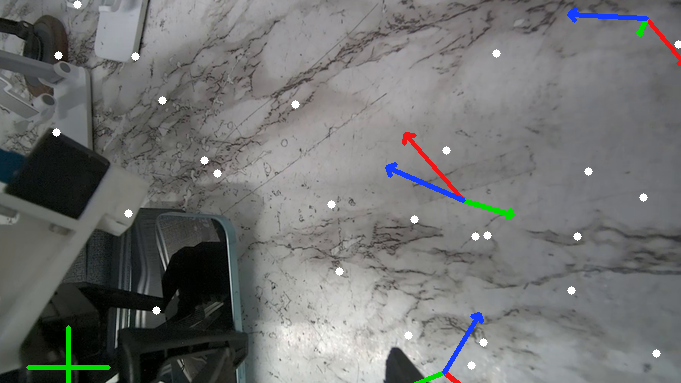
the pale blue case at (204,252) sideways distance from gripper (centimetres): left by 6.5
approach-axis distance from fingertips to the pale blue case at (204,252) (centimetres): 8.1
